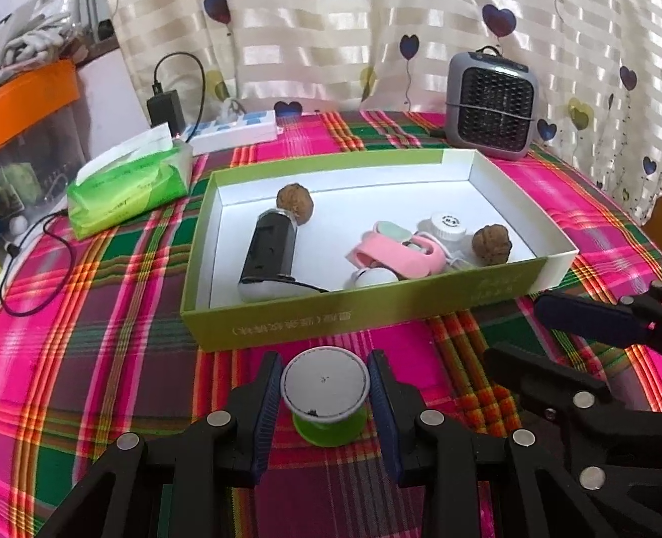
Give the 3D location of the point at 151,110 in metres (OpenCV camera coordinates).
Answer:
(-0.241, -0.219, 0.328)

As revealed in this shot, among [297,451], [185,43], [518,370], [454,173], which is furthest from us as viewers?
[185,43]

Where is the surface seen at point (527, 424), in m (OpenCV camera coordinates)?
(0.100, 0.077, 0.118)

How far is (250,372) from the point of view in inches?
5.80

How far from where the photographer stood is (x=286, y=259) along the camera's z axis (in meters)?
0.184

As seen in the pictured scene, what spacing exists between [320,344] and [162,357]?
91mm

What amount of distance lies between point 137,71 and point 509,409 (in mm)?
591

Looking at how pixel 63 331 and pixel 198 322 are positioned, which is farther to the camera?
pixel 63 331

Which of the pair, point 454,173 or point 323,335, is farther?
point 454,173

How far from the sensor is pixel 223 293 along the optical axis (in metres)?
0.185

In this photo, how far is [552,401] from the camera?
75mm

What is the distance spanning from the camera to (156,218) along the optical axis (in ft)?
0.845

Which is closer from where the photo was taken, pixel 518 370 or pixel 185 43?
pixel 518 370

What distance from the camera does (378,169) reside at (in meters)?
0.260

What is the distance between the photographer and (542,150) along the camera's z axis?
1.298ft

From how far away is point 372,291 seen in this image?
142 mm

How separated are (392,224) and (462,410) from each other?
11.9 cm

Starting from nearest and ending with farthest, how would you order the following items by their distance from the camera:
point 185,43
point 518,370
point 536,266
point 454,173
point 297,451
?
point 518,370
point 297,451
point 536,266
point 454,173
point 185,43

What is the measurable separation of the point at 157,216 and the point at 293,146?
0.600ft

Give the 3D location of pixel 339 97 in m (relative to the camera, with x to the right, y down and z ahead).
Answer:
(0.016, -0.284, 0.456)

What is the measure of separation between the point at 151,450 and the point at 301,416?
0.056 meters

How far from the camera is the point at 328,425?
110 mm

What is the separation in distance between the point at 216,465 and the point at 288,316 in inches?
3.40
